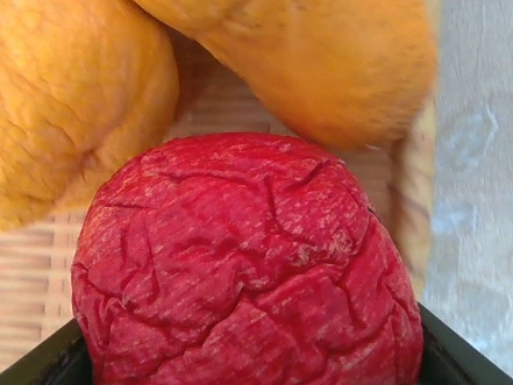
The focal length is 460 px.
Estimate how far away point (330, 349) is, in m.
0.064
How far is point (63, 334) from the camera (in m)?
0.074
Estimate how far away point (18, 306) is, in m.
0.132
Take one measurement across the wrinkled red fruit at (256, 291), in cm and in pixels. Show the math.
True size ~ 5.3 cm
Edges: (73, 291), (412, 291)
Apparent size = 412 - 73 = 339 px
